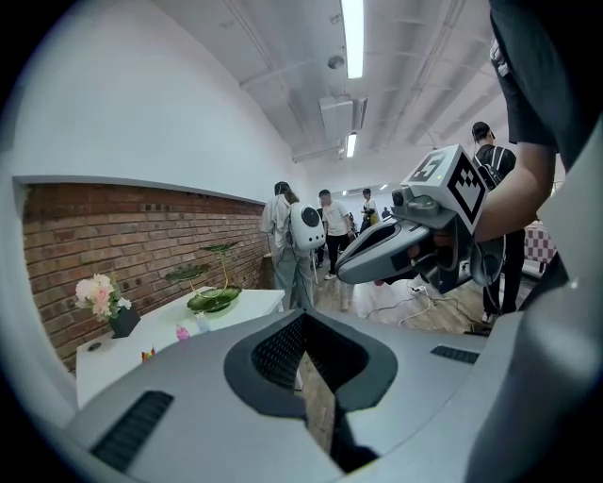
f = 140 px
(1) How far apart, point to point, are the point at [408, 139] and the point at [302, 154]?
1: 3.31 meters
2: 5.59 meters
Solution: 1
(2) In this image, which is closer: the point at [391, 141] or the point at [191, 325]?
1: the point at [391, 141]
2: the point at [191, 325]
Solution: 2
(3) Find the depth of the point at [370, 131].
1: 5.64 meters
2: 1.53 meters
3: 2.94 meters
4: 0.80 meters
Solution: 3
(4) distance camera the point at [418, 319]
1: 1.82 meters
2: 1.07 meters
Solution: 2
(5) What is the distance between the camera and the point at [408, 139]?
1: 3.17 meters
2: 1.87 meters
Solution: 1
(6) The point at [334, 111] or the point at [302, 154]: which one is farther away from the camera?
1: the point at [302, 154]
2: the point at [334, 111]
Solution: 1
